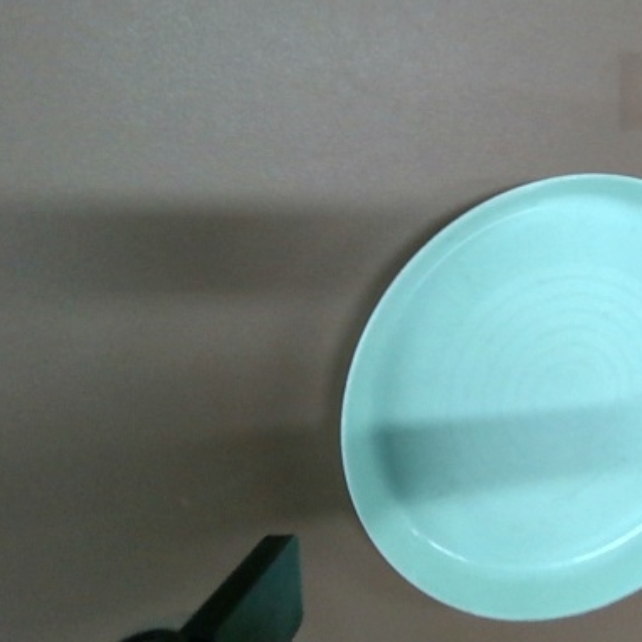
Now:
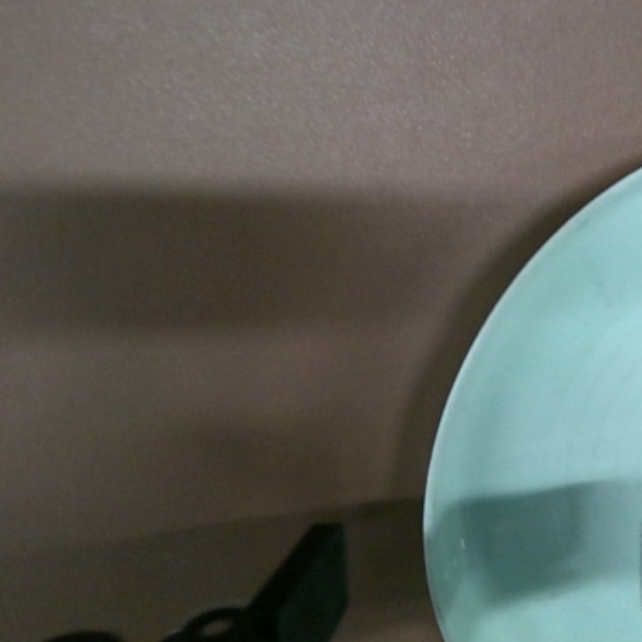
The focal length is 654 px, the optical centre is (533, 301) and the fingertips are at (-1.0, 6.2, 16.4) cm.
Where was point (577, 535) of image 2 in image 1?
[457, 456]
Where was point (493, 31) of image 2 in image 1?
[390, 111]
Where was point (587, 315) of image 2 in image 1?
[458, 298]
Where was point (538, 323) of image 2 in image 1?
[422, 303]
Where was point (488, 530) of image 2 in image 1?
[391, 450]
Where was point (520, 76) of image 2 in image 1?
[408, 140]
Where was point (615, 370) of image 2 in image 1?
[480, 337]
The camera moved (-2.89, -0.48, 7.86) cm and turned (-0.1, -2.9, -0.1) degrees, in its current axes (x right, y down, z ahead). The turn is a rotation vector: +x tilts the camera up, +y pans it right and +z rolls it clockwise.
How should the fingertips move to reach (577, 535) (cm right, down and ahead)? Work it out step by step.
Same point in image 1: (457, 456)
Lens distortion: small
With the camera's turn undone = (457, 456) rotated by (0.1, 2.9, 0.1) degrees = (490, 454)
Parallax in x = 490 - 577 = -87 px
Pixels from centre = 490 - 533 = -43 px
Depth = (focal length · move right - pixels from centre · move ahead) / parallax = (654 · (-2.89) - (-43) · 7.86) / (-87) = (-1890.06 - (-337.98)) / (-87) = -1552.08 / (-87) = 17.8 cm
Right of the camera = (x - centre x) · depth / focal length = (577 - 533) · 17.8 / 654 = 1.2 cm
Down from the camera = (y - centre y) · depth / focal length = (535 - 301) · 17.8 / 654 = 6.4 cm
From the fingertips = (right, down, depth) - fingertips = (1.2, 6.4, 17.8) - (-1.0, 6.2, 16.4) = (2.2, 0.2, 1.4) cm
Is that point where the fingertips would close? maybe
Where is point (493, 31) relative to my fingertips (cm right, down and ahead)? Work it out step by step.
Same point in image 1: (390, 111)
Lens distortion: small
With the camera's turn undone = (390, 111) rotated by (0.1, 2.9, 0.1) degrees = (425, 111)
Parallax in y = 111 - 31 = 80 px
Pixels from centre = 111 - 301 = -190 px
Depth = (focal length · move down - pixels from centre · move ahead) / parallax = (654 · (-0.48) - (-190) · 7.86) / 80 = (-313.92 - (-1493.4)) / 80 = 1179.48 / 80 = 14.7 cm
Right of the camera = (x - centre x) · depth / focal length = (493 - 533) · 14.7 / 654 = -0.9 cm
Down from the camera = (y - centre y) · depth / focal length = (31 - 301) · 14.7 / 654 = -6.1 cm
From the fingertips = (right, down, depth) - fingertips = (-0.9, -6.1, 14.7) - (-1.0, 6.2, 16.4) = (0.1, -12.3, -1.7) cm
Is that point where the fingertips would close? no
